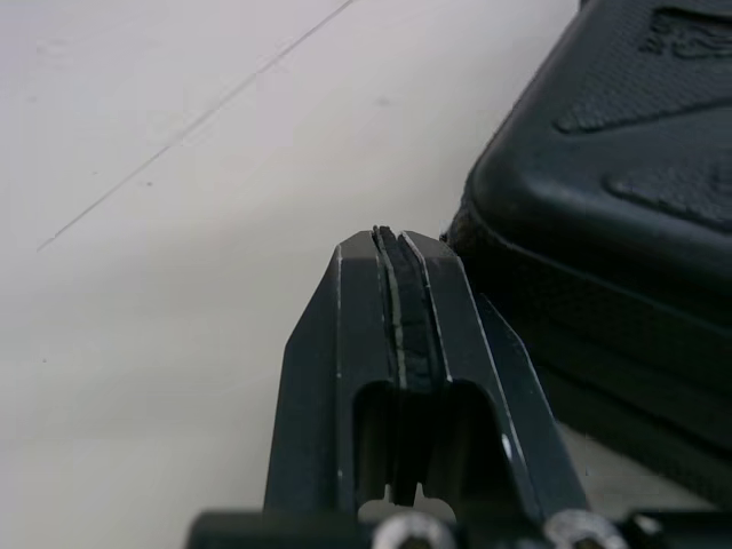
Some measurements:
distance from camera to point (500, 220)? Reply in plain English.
Depth: 69 millimetres.
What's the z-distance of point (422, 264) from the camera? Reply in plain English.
Roughly 69 millimetres.
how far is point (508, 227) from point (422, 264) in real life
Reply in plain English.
It comes to 14 millimetres.
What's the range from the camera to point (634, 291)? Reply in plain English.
Estimated at 62 millimetres.
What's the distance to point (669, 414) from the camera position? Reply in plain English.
Looks like 75 millimetres.
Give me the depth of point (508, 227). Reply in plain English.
69 millimetres from the camera.
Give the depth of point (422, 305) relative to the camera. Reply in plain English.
It's roughly 64 millimetres from the lens.
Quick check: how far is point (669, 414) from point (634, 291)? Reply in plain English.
My estimate is 29 millimetres.
